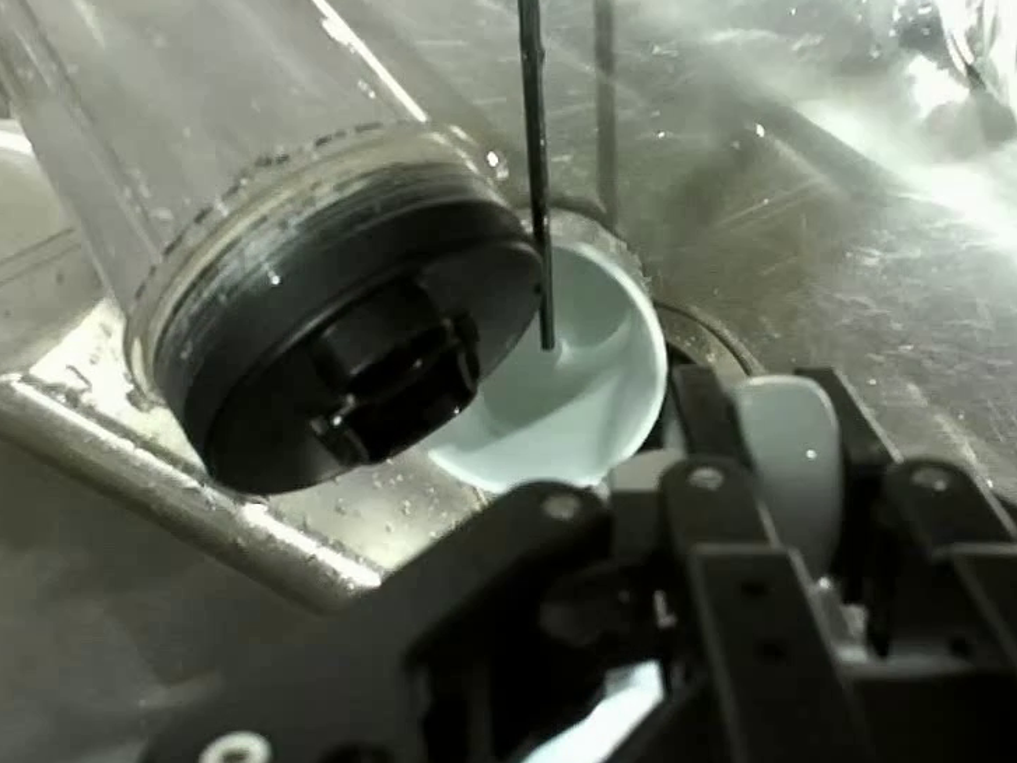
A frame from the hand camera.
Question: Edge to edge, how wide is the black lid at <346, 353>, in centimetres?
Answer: 9.0

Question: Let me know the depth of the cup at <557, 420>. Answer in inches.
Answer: 14.3

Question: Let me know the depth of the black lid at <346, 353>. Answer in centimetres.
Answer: 21.6

